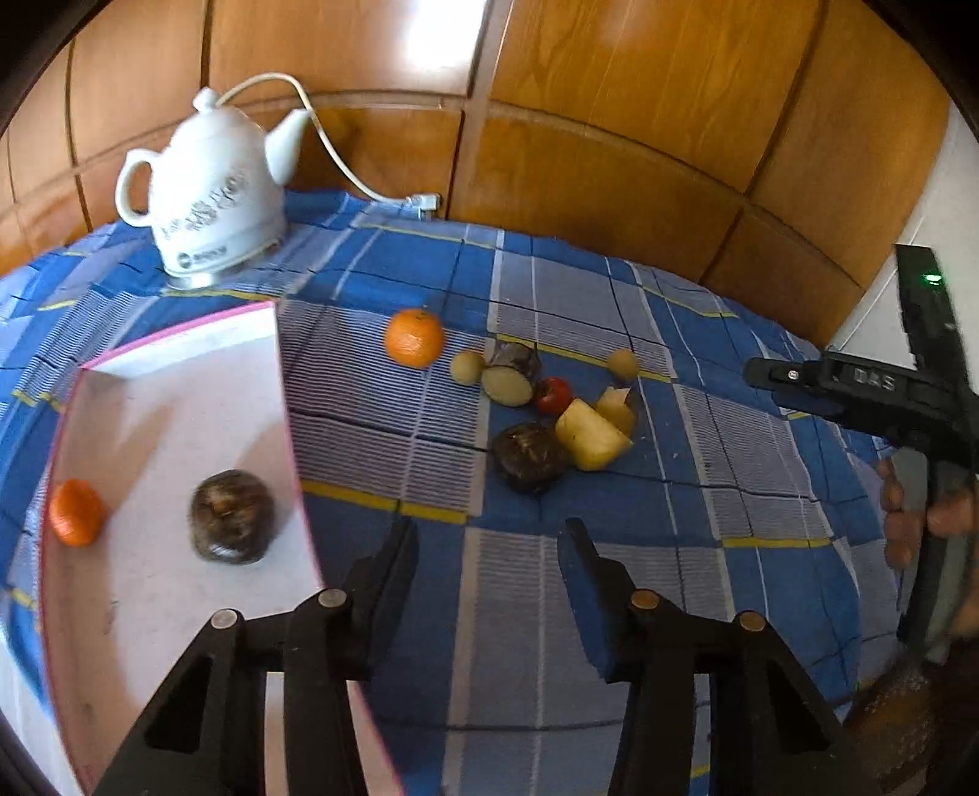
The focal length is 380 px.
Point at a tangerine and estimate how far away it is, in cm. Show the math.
Position in the image: (413, 335)
Edge pixels: (403, 365), (425, 310)
Span in the image = √((425 − 403)² + (365 − 310)²) = 59 px
Actual span ≈ 4.0 cm
Distance from the camera = focal length × actual span / span in the image = 380 × 4.0 / 59 = 25.8 cm
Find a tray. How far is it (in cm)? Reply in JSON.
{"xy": [168, 410], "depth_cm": 18.9}
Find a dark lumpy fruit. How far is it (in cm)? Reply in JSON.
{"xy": [232, 509], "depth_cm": 14.2}
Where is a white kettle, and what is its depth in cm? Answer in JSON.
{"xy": [219, 178], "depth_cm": 21.0}
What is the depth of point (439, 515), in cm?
19.7
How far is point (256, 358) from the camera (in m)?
0.227
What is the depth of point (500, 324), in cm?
30.6
